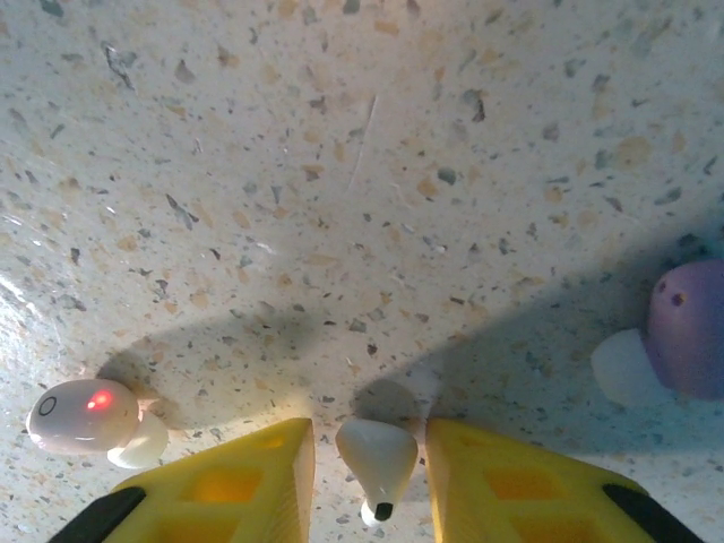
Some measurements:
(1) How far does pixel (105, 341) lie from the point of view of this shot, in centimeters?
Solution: 9.3 cm
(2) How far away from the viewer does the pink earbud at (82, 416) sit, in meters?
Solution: 0.088 m
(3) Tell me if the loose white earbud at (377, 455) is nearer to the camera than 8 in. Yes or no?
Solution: yes
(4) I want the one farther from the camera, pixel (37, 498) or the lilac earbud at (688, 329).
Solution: pixel (37, 498)
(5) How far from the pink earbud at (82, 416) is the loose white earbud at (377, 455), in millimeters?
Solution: 60 mm
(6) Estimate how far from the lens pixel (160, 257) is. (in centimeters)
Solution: 8.2 cm
